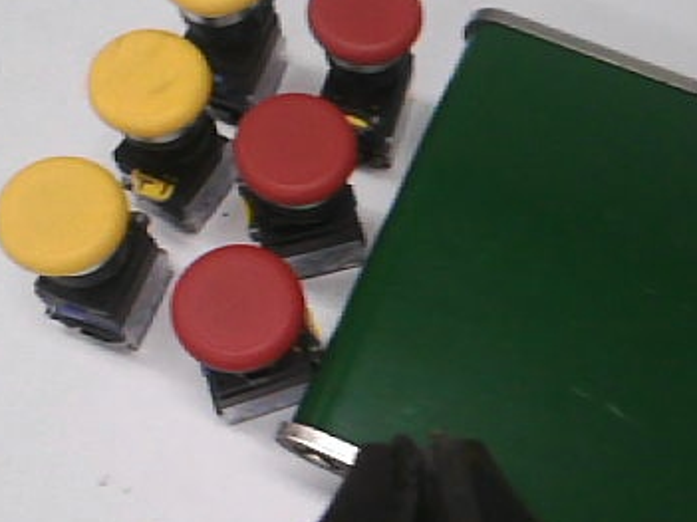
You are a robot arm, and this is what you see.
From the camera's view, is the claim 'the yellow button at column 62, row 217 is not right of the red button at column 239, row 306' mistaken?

no

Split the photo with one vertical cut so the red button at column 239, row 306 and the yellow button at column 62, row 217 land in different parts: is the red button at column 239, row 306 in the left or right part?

right

